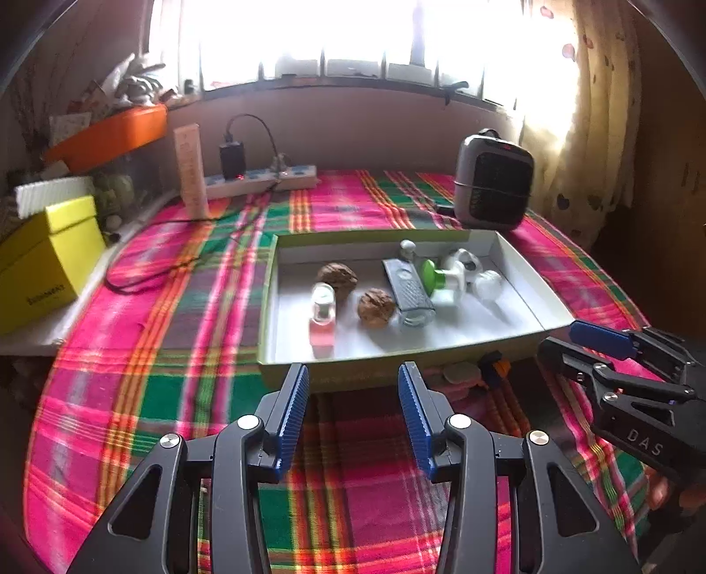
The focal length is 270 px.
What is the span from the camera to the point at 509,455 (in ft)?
0.206

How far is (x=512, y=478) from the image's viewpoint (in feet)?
0.198

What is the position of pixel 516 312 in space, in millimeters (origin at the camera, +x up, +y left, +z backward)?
(-11, -154, -224)

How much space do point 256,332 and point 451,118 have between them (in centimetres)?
66.6

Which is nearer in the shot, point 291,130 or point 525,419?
point 525,419

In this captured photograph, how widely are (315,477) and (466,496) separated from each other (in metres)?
0.104

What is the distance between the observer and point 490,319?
218 mm

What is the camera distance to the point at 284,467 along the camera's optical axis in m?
0.069

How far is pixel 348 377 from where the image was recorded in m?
0.153

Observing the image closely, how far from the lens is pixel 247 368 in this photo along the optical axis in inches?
6.90

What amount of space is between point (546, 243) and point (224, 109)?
0.682 meters

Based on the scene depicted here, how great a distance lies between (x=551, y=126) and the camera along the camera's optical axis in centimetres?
49.5

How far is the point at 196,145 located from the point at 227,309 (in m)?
0.250

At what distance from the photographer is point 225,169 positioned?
41.0 centimetres

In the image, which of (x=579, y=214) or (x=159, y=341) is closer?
(x=159, y=341)

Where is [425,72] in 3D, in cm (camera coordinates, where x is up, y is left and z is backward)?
(55.3, -17.6, -46.9)

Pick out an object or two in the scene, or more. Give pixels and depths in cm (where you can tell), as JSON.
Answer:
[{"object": "yellow box", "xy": [44, 252]}, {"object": "blue-orange toy", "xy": [494, 364], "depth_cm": 16.3}, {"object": "green-and-white spool", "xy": [435, 274], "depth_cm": 21.6}, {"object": "black grater", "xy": [408, 289], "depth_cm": 20.7}, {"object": "pink bottle", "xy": [322, 315], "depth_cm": 18.5}, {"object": "white jar", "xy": [488, 283], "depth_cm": 22.0}]

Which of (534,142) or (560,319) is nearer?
(560,319)
